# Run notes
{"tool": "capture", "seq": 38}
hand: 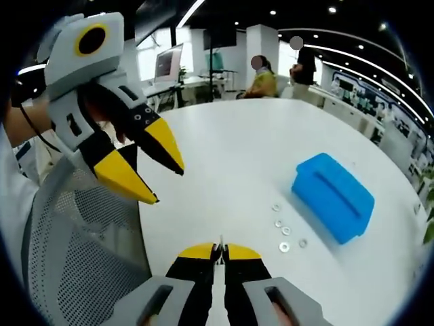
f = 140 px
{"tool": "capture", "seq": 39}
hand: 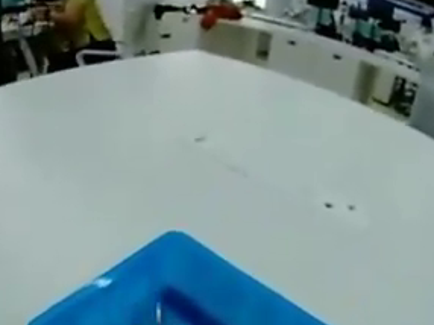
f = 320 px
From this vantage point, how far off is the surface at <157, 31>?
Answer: 369.4 cm
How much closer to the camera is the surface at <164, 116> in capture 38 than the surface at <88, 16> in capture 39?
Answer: 122.4 cm
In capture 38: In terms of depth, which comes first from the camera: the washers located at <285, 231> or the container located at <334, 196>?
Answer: the washers
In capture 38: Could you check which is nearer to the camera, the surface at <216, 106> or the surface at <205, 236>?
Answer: the surface at <205, 236>
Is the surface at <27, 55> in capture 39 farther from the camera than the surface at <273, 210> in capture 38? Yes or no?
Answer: yes
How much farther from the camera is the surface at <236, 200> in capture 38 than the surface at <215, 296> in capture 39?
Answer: 3.5 cm
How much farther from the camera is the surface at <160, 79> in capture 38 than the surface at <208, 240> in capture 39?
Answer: 41.3 cm
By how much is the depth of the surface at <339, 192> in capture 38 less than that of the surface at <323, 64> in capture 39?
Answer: 214.1 cm
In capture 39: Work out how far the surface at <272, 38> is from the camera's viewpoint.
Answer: 256.6 cm
